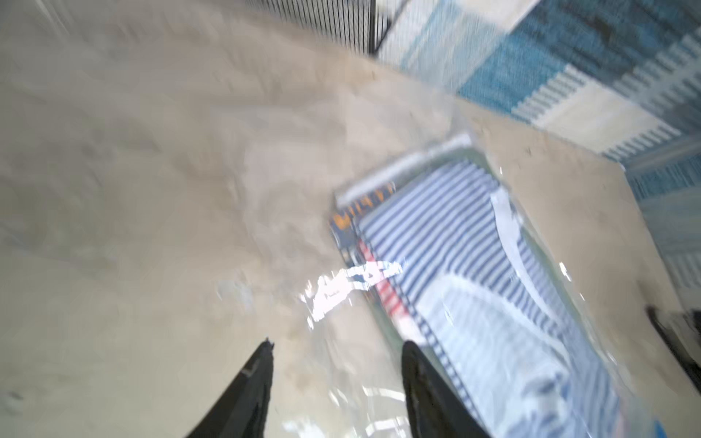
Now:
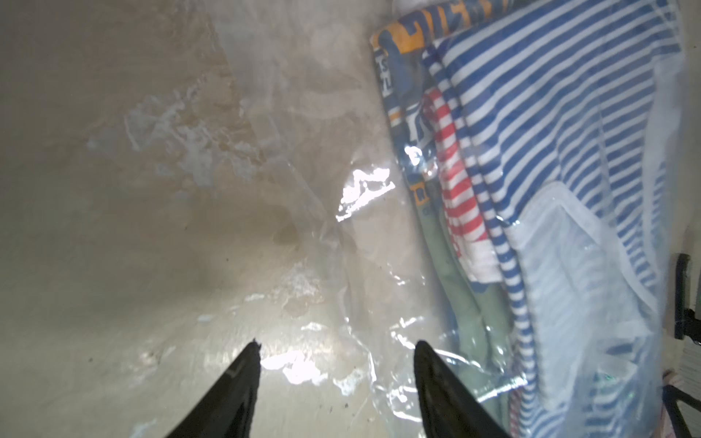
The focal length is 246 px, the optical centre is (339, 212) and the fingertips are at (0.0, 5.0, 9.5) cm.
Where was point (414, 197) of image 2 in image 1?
[367, 298]
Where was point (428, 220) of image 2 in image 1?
[377, 311]
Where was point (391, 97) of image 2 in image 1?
[342, 247]
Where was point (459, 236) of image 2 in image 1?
[391, 316]
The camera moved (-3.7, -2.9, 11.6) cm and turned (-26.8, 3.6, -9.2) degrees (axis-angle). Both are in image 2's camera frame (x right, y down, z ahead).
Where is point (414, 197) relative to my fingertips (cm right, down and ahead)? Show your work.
In image 1: (367, 298)
Lens distortion: small
With the camera's turn undone = (367, 298) rotated by (26.8, -3.6, 9.2) degrees = (346, 182)
Shift in x = 346 - 414 = -68 px
Pixels from centre = 346 - 339 = 7 px
Depth = (focal length * move right - pixels from centre * move ahead) / shift = (246 * (-3.7) - 7 * 11.6) / (-68) = (-910.2 - 81.2) / (-68) = -991.4 / (-68) = 14.6 cm
Right of the camera = (x - centre x) * depth / focal length = (414 - 339) * 14.6 / 246 = 4.5 cm
Down from the camera = (y - centre y) * depth / focal length = (197 - 212) * 14.6 / 246 = -0.9 cm
From the fingertips = (right, down, depth) - fingertips = (4.5, -0.9, 14.6) - (0.0, 5.0, 9.5) = (4.5, -5.9, 5.1) cm
Between the fingers? no
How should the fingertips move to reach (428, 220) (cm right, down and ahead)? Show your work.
In image 1: (377, 311)
Lens distortion: small
With the camera's turn undone = (377, 311) rotated by (26.8, -3.6, 9.2) degrees = (353, 194)
Shift in x = 353 - 428 = -75 px
Pixels from centre = 353 - 339 = 14 px
Depth = (focal length * move right - pixels from centre * move ahead) / shift = (246 * (-3.7) - 14 * 11.6) / (-75) = (-910.2 - 162.4) / (-75) = -1072.6 / (-75) = 14.3 cm
Right of the camera = (x - centre x) * depth / focal length = (428 - 339) * 14.3 / 246 = 5.2 cm
Down from the camera = (y - centre y) * depth / focal length = (220 - 212) * 14.3 / 246 = 0.5 cm
From the fingertips = (right, down, depth) - fingertips = (5.2, 0.5, 14.3) - (0.0, 5.0, 9.5) = (5.2, -4.5, 4.8) cm
Between the fingers? no
